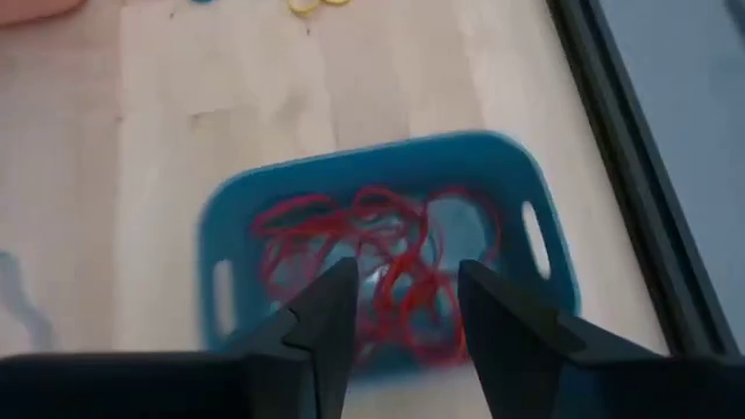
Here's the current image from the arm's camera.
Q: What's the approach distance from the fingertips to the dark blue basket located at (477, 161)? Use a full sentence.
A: Along the gripper's pointing direction, the dark blue basket located at (477, 161) lies ahead of the fingertips by 0.090 metres.
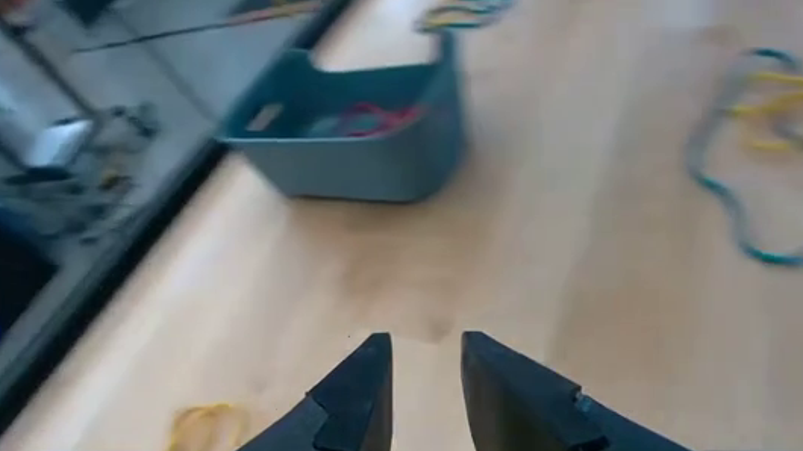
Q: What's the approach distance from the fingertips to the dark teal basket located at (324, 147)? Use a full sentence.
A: Along the gripper's pointing direction, the dark teal basket located at (324, 147) lies ahead of the fingertips by 0.183 metres.
